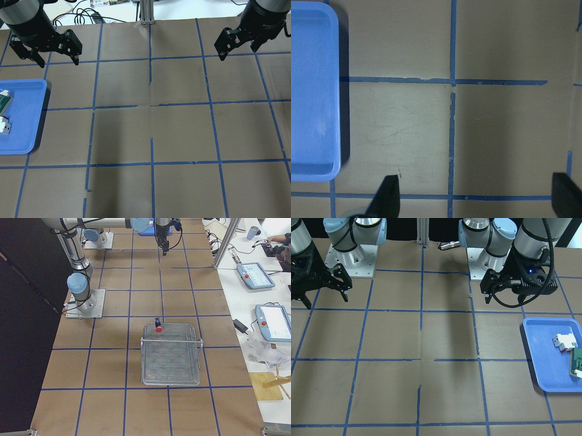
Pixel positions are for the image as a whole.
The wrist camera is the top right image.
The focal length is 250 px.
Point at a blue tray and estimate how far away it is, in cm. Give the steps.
Pixel: (307, 93)
Edges: (310, 2), (310, 180)
Apparent size = 180 − 2 = 178 px
Real size ≈ 33.5 cm
Distance from the camera = focal length × real size ÷ apparent size = 250 × 33.5 ÷ 178 = 47.1 cm
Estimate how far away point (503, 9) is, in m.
0.470
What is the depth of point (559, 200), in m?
0.136
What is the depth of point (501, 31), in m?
0.474
